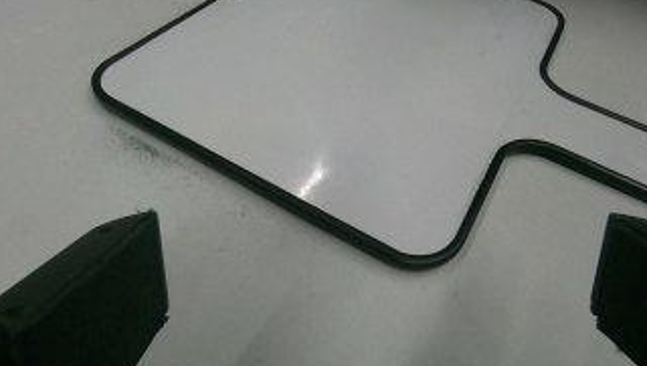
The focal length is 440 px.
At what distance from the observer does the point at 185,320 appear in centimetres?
12.8

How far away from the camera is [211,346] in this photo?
12.4 centimetres

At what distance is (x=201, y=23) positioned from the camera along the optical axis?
0.713ft

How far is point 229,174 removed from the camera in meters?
0.162

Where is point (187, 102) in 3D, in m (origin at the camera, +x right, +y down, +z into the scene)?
(-0.055, -0.033, 0.182)

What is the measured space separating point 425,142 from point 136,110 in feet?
0.380

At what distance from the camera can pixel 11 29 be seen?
0.212 m

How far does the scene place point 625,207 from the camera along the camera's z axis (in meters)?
0.164

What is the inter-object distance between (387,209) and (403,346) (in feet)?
0.157

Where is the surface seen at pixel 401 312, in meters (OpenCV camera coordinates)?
(0.024, 0.040, 0.133)

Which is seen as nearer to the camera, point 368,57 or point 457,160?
point 457,160

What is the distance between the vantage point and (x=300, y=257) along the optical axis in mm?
143

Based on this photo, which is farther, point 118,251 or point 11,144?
point 11,144

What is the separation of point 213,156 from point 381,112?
2.82 inches

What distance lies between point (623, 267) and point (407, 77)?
0.143m

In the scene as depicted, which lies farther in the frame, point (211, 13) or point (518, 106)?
point (211, 13)

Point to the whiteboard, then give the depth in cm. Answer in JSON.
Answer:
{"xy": [336, 98], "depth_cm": 19.0}

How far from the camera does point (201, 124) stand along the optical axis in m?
0.175
